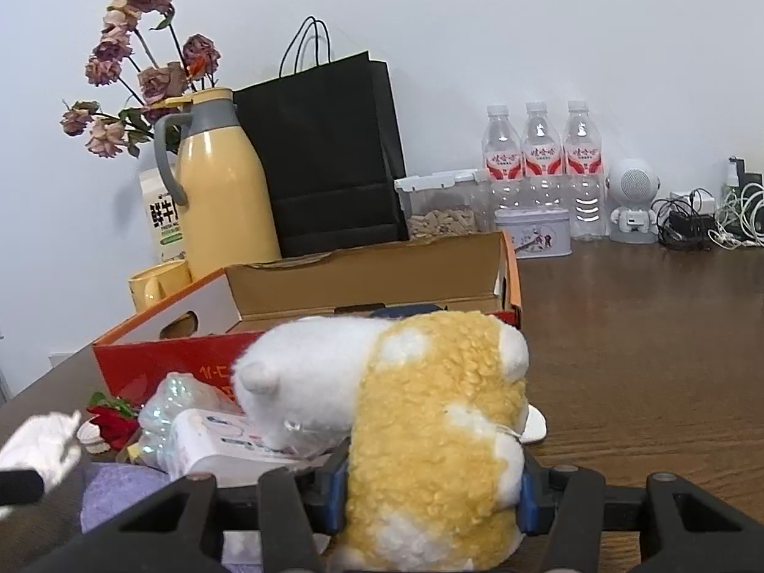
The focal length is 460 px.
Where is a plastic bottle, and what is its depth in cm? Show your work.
Location: (500, 142)
Edge pixels: (482, 159), (521, 153)
Size in pixels = √((521 - 482)² + (159 - 153)²) = 39 px
Real size ≈ 5.9 cm
Distance from the camera = focal length × real size / size in pixels = 460 × 5.9 / 39 = 69.6 cm
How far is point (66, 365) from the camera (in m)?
0.479
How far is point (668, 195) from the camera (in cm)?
65.7
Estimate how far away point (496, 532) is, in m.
0.102
